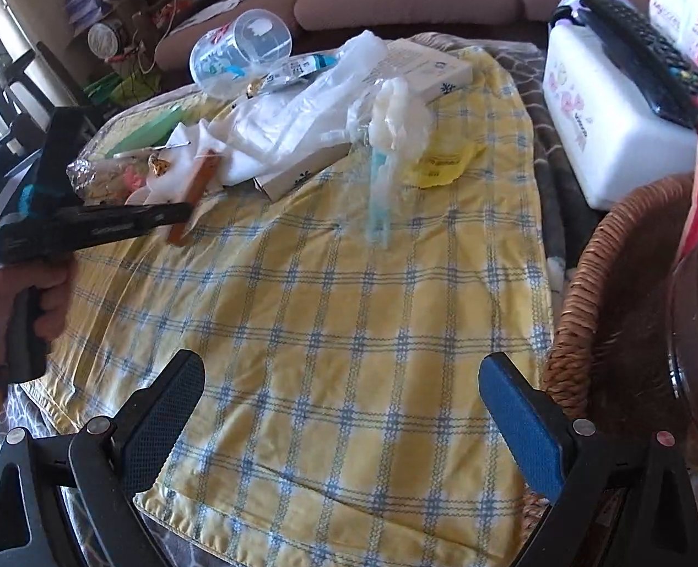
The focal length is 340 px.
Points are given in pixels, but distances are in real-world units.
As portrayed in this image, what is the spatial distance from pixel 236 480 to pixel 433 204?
0.24 m

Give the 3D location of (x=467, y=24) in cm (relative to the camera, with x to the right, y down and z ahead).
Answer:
(32.5, -67.9, 67.3)

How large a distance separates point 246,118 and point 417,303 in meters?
0.26

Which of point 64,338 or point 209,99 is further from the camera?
point 209,99

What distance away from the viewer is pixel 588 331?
11.4 cm

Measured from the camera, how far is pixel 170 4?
87.3 cm

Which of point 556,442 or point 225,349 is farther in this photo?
point 225,349

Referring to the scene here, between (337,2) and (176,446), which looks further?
(337,2)

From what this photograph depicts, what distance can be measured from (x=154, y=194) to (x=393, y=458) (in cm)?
34.5

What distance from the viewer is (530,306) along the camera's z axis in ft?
0.64

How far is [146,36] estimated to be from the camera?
34.50 inches

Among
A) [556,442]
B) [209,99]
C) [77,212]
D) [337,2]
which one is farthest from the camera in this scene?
[337,2]

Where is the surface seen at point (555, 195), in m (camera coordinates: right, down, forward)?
(0.164, -0.066, 0.227)

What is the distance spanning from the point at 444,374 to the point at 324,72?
0.30 m

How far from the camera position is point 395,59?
34.1 centimetres

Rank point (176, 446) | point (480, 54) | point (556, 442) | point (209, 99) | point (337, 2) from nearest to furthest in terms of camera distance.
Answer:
point (556, 442) → point (176, 446) → point (480, 54) → point (209, 99) → point (337, 2)

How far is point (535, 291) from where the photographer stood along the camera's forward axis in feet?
0.65

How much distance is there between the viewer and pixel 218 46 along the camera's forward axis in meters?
0.32

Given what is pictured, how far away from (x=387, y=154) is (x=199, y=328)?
19.9 cm

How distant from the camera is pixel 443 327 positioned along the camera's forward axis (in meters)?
0.20

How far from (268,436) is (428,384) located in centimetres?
10.5

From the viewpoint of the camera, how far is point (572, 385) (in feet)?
0.35

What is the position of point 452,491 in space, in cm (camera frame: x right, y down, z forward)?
(5.7, 11.5, 15.6)
